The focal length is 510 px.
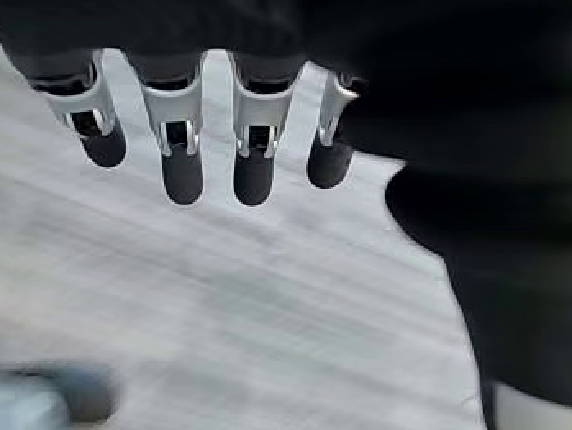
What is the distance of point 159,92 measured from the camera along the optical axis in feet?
0.479

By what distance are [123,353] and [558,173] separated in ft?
1.679

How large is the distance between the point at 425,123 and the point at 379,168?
0.605 metres

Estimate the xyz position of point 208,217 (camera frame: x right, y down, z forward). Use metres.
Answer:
(-0.086, 0.003, 0.563)

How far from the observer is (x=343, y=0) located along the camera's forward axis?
0.057 meters

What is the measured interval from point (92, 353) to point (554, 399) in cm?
49.8

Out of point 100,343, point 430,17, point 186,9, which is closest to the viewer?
point 430,17

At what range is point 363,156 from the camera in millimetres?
647

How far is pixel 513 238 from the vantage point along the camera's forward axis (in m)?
0.060

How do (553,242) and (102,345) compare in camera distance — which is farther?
(102,345)

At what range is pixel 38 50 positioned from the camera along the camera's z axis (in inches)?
3.43

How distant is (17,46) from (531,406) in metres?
0.096

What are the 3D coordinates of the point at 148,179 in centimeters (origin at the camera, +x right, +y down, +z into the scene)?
(-14.7, -3.7, 53.9)

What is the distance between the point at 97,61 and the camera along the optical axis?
12.6 centimetres

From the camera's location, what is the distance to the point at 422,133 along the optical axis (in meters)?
0.060

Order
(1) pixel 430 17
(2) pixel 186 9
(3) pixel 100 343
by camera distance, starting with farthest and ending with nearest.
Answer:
(3) pixel 100 343, (2) pixel 186 9, (1) pixel 430 17

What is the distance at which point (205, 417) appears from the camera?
527 millimetres

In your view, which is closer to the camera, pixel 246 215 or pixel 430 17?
pixel 430 17

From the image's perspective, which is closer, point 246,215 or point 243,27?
point 243,27

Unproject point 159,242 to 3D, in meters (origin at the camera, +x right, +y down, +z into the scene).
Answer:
(-0.135, 0.029, 0.538)

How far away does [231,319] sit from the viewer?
55.7 centimetres

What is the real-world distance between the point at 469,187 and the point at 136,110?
517 millimetres
